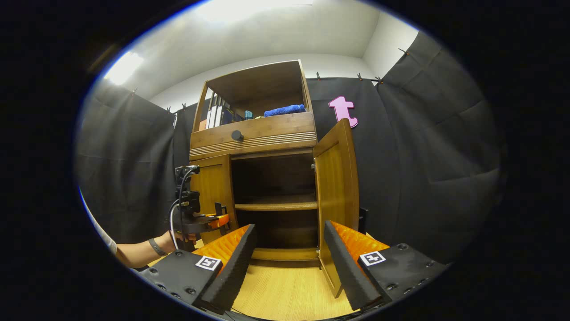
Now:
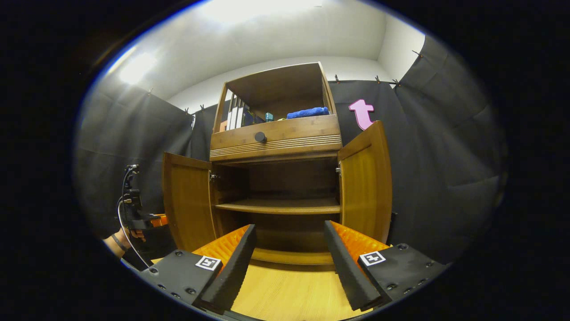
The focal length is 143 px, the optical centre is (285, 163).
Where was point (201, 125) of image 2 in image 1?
[182, 124]
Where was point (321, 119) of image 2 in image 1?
[297, 116]
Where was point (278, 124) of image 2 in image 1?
[255, 122]
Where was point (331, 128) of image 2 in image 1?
[307, 125]
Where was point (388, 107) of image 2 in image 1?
[369, 103]
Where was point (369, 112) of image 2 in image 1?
[349, 109]
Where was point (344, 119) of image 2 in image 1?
[323, 115]
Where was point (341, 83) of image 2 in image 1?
[322, 80]
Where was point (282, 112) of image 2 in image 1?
[261, 110]
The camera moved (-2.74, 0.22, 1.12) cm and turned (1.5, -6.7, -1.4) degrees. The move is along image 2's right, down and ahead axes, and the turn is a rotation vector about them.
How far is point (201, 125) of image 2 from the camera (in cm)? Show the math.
Same point in image 1: (182, 124)
Lens distortion: too large to triangulate
Depth by eye ≈ 130.8 cm
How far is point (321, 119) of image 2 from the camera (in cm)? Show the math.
Same point in image 1: (297, 116)
Lens distortion: too large to triangulate
Depth by eye ≈ 51.2 cm
